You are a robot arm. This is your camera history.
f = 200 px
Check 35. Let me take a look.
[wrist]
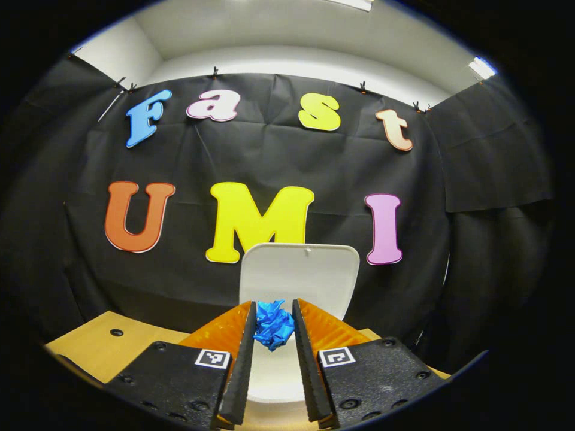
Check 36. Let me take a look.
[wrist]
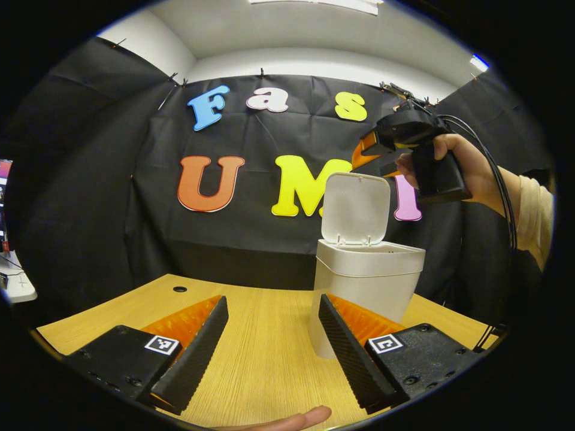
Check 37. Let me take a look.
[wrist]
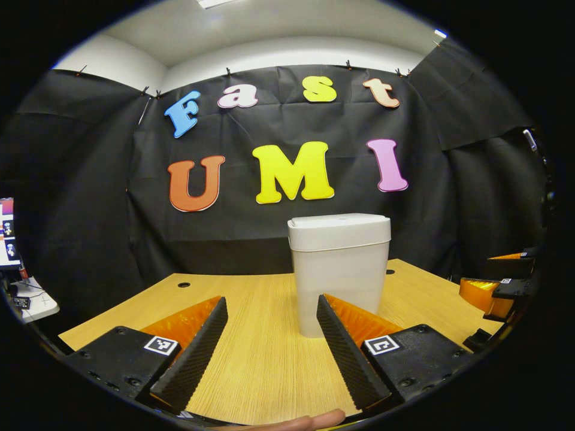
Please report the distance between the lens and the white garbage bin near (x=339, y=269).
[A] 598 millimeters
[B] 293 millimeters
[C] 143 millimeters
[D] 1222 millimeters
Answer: B
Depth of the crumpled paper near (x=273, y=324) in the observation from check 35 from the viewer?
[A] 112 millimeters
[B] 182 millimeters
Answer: A
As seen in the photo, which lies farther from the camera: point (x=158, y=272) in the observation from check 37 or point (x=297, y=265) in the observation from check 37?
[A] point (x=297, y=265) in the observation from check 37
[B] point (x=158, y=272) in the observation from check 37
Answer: B
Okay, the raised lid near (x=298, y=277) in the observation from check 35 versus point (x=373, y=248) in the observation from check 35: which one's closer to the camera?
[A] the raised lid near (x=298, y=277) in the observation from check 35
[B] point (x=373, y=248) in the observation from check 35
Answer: A
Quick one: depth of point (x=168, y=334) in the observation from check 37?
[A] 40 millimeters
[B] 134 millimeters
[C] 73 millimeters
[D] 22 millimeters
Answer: C
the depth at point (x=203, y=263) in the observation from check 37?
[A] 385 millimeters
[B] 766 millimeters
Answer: B
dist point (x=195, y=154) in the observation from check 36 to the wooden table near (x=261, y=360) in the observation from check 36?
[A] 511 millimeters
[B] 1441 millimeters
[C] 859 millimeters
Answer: C
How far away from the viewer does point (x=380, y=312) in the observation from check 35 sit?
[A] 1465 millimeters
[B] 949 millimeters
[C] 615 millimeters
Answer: C
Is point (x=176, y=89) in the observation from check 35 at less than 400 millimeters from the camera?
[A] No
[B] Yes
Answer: A
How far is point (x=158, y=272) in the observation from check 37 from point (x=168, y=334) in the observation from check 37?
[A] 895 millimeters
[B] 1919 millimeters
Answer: A
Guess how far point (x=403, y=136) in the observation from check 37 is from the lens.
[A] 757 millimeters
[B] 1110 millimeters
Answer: A
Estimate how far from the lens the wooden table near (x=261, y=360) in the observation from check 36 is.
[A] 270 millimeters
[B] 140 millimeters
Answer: A
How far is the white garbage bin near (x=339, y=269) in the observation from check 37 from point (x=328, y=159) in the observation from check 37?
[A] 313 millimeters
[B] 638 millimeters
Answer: B
